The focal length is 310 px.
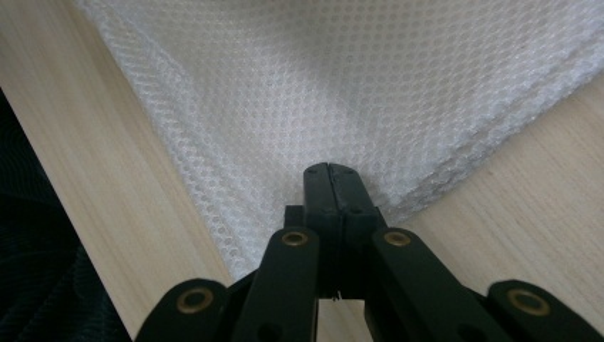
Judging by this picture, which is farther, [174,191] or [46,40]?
[46,40]

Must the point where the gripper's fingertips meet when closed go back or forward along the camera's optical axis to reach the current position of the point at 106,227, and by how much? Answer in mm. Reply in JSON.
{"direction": "forward", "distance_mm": 21}

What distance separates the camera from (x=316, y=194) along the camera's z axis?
0.267ft

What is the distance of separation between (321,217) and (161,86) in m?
0.10

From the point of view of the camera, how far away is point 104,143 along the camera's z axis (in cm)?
13.9

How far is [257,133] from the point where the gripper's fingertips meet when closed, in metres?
0.04

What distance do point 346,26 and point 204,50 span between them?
2.39 inches

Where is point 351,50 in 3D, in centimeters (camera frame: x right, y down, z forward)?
(1.9, -4.5, 11.6)

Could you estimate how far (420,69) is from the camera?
9.5 centimetres

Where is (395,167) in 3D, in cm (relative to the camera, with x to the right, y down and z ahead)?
(2.8, -0.1, 9.2)

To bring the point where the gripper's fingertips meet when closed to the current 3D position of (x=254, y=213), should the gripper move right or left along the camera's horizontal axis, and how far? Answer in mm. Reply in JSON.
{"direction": "left", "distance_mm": 24}

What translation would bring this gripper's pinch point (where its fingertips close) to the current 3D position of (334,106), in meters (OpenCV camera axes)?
(0.003, -0.031, 0.003)

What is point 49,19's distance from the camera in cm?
15.6

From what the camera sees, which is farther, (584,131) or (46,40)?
(46,40)

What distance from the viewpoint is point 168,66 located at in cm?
13.4

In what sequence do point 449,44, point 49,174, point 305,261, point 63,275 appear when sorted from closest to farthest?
point 305,261 < point 449,44 < point 49,174 < point 63,275

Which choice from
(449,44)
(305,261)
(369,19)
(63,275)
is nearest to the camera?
(305,261)

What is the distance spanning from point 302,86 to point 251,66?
26mm

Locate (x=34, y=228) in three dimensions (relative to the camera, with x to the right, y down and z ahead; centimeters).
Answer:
(-15.1, 3.3, 17.4)

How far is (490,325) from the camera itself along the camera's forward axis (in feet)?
0.15

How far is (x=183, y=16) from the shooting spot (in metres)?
0.13

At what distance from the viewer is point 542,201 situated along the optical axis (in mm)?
105

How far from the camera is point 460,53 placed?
93 millimetres

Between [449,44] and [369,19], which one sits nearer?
[449,44]

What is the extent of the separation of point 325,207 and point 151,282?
0.300 feet

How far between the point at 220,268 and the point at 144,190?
4.9 cm

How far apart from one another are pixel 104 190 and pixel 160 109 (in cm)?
4.7
